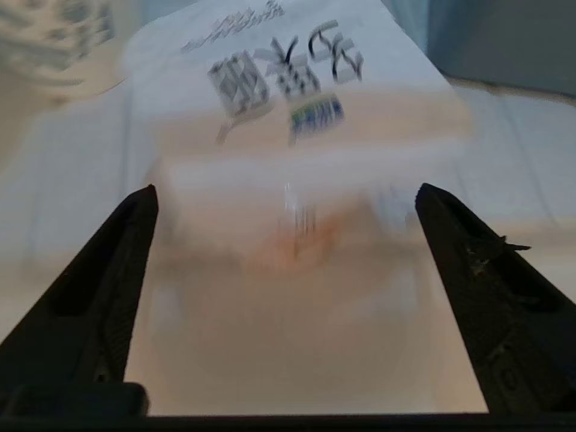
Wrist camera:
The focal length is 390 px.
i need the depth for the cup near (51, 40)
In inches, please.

5.2 in

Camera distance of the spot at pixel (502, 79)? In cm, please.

16.5 cm

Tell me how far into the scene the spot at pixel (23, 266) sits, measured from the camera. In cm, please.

13.2 cm

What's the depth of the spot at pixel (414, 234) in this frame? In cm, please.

14.6 cm

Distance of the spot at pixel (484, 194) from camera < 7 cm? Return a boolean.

false

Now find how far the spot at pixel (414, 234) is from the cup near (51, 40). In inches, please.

5.8 in

